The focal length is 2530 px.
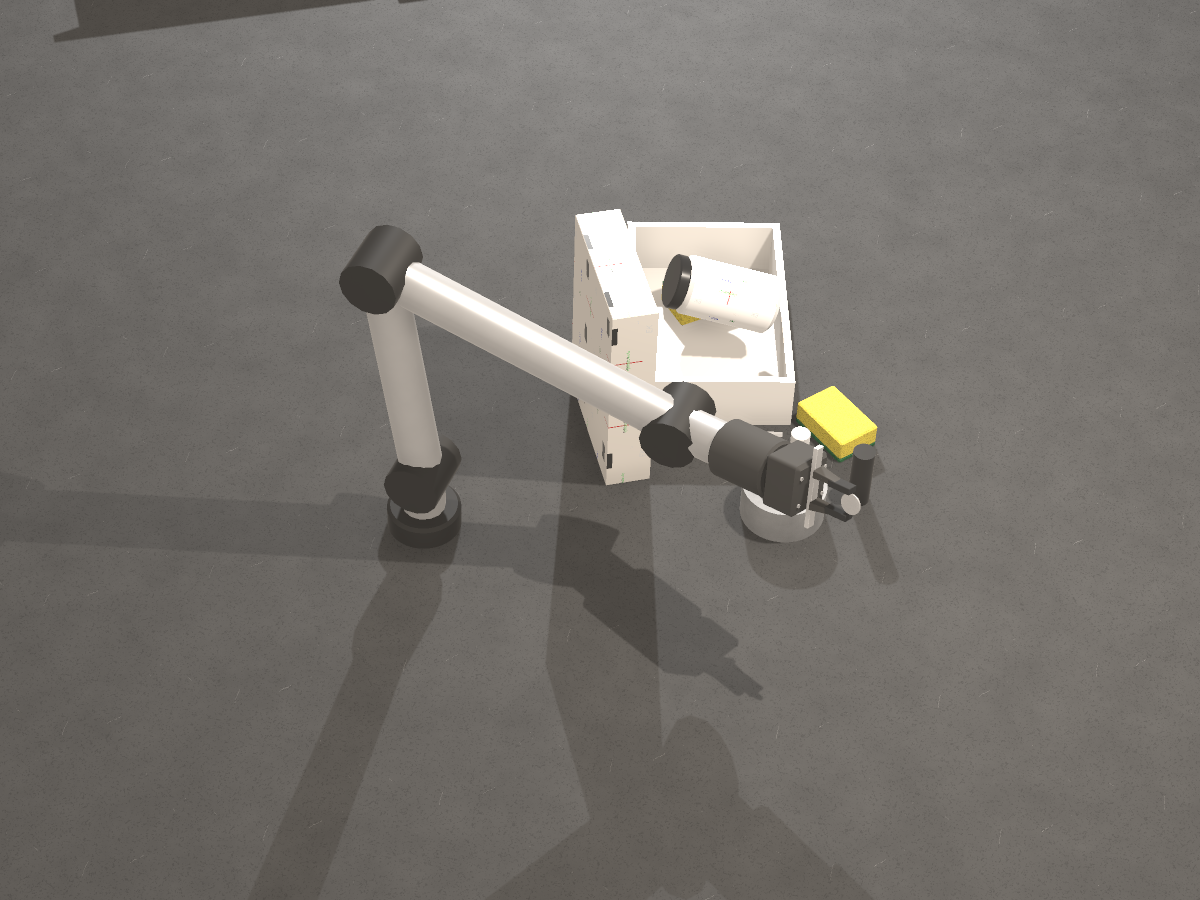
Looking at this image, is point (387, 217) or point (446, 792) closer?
point (446, 792)

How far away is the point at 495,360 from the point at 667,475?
29.4cm

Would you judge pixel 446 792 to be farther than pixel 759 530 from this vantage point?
No

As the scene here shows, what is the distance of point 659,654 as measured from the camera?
2916 millimetres

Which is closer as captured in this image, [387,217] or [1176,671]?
[1176,671]

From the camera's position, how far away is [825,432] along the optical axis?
3133mm

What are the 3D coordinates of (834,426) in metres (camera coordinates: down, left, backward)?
(-0.029, -0.290, -3.134)

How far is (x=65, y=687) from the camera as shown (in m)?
2.860

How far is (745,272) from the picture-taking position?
3181 millimetres

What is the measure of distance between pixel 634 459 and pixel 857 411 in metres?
0.294

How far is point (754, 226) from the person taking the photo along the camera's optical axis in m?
3.330

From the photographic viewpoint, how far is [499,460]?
3.125 meters

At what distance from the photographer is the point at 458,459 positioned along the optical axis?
2.993 meters

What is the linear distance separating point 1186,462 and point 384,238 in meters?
1.069

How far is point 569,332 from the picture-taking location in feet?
10.791

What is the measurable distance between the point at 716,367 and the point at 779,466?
0.495 meters

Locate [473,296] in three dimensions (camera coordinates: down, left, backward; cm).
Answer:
(-16.9, 13.9, -279.2)
